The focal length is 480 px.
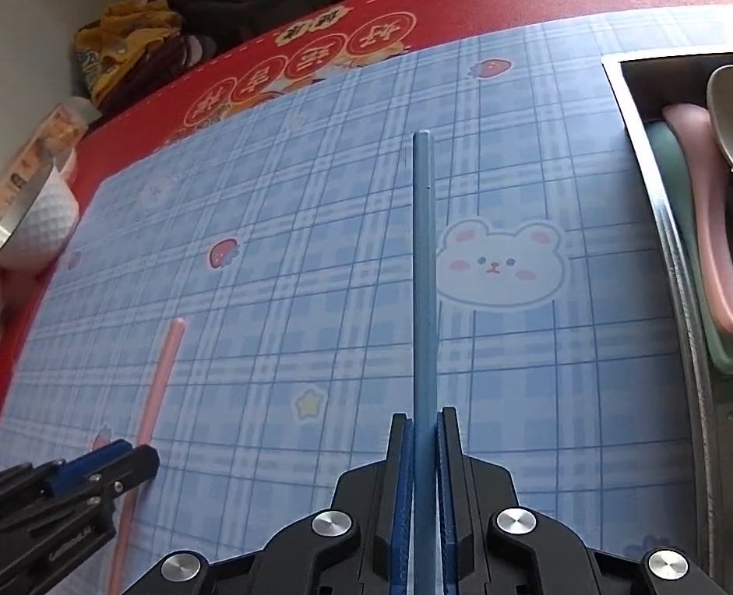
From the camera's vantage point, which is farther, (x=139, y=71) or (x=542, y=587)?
(x=139, y=71)

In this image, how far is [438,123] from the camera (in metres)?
0.29

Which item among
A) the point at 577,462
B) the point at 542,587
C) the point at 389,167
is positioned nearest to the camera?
the point at 542,587

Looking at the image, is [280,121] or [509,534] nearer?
[509,534]

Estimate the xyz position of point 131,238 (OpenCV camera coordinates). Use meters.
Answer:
(-0.219, -0.055, 0.408)

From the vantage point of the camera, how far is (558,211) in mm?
212

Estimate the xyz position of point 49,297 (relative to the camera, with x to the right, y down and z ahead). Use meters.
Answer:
(-0.355, -0.004, 0.453)

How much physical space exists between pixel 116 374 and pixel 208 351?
0.10m

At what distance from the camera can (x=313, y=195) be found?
30.5 cm

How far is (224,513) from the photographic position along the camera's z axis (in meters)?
0.21

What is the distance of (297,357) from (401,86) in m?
0.22

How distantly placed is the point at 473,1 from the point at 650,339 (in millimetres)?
357

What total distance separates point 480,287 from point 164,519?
203mm

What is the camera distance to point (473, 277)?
0.21 meters

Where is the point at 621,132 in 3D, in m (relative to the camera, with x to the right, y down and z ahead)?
(0.134, -0.091, 0.221)

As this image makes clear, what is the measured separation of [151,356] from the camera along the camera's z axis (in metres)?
0.30

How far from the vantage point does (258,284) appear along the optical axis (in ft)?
0.92

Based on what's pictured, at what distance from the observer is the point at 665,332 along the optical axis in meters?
0.16

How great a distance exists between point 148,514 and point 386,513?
0.21 metres

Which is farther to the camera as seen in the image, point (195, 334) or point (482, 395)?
point (195, 334)

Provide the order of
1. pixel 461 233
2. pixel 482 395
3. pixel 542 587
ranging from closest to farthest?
1. pixel 542 587
2. pixel 482 395
3. pixel 461 233

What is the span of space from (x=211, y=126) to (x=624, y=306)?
1.401ft

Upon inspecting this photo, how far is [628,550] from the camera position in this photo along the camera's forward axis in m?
0.13
